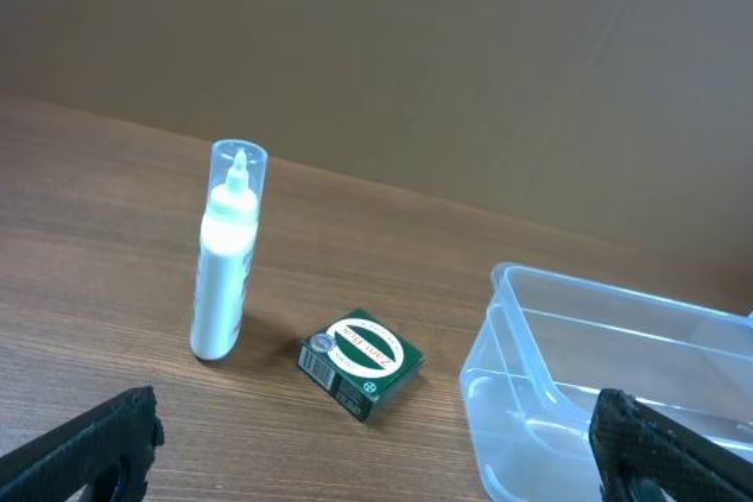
Taken left-right from the claw, the small green box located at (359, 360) is located 1.2cm to the left.
The camera is separated from the small green box by 29.8cm.
